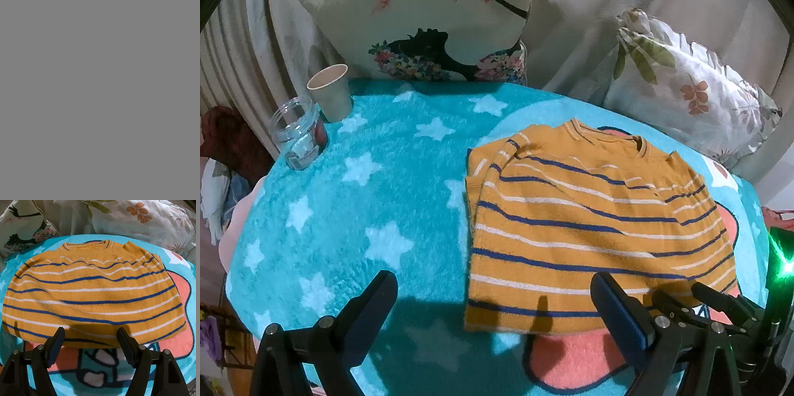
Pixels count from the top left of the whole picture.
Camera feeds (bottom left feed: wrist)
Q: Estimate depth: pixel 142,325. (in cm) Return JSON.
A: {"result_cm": 12.6}
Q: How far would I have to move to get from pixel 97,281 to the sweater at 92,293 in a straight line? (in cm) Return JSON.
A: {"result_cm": 2.1}
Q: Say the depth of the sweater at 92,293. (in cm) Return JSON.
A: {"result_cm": 14.3}
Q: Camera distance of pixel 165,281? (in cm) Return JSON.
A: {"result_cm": 15.6}
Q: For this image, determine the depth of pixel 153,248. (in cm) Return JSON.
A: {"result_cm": 25.6}
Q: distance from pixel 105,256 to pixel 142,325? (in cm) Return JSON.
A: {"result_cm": 16.3}
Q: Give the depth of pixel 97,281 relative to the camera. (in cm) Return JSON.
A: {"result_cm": 14.5}
